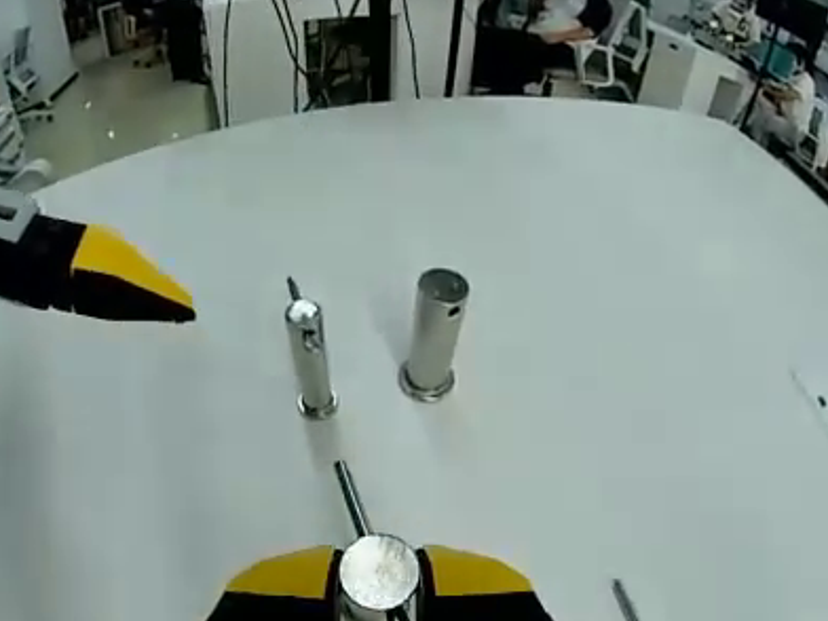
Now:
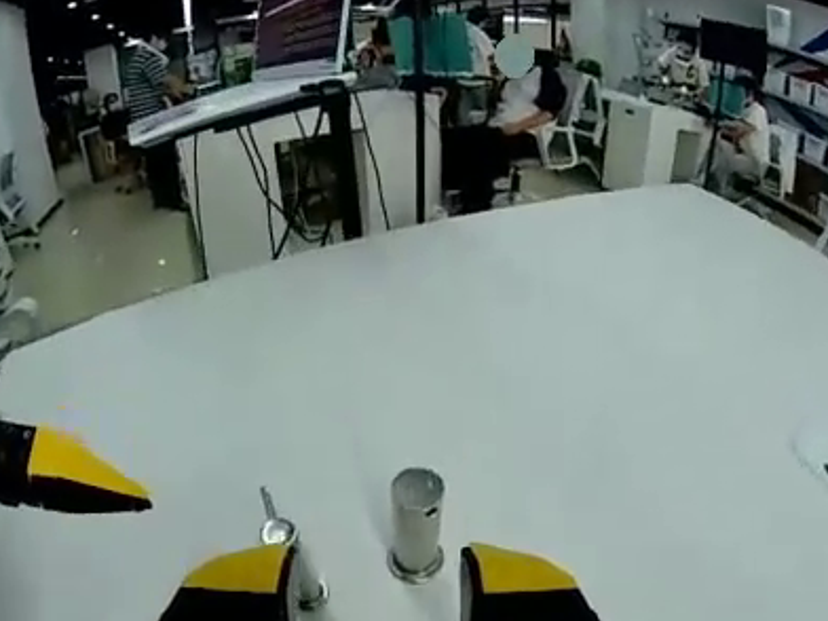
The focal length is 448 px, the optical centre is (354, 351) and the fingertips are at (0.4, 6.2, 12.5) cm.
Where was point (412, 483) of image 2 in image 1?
[436, 283]
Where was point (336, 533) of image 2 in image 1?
[354, 349]
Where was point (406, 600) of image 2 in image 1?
[413, 417]
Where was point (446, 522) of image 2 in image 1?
[464, 333]
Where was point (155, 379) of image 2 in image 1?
[177, 208]
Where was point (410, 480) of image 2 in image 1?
[435, 280]
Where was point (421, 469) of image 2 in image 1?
[446, 271]
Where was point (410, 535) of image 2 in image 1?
[429, 341]
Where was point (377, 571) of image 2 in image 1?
[387, 386]
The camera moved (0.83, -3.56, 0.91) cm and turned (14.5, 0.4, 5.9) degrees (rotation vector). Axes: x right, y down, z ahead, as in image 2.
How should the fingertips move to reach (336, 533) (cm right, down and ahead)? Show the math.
Same point in image 1: (354, 349)
Lens distortion: too large to triangulate
Depth ≈ 20.9 cm
Right of the camera ≈ -0.9 cm
Down from the camera ≈ 9.0 cm
Offset = (right, down, depth) - fingertips = (-0.9, 9.0, 20.9) - (0.4, 6.2, 12.5) = (-1.3, 2.8, 8.4) cm
Is that point where the fingertips would close? no
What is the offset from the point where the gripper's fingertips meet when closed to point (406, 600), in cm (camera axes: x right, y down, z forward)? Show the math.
Same point in image 1: (413, 417)
Lens distortion: too large to triangulate
Depth ≈ 17.7 cm
Right of the camera ≈ 2.3 cm
Down from the camera ≈ 11.2 cm
Offset = (right, down, depth) - fingertips = (2.3, 11.2, 17.7) - (0.4, 6.2, 12.5) = (1.9, 5.0, 5.2) cm
Is that point where the fingertips would close? no
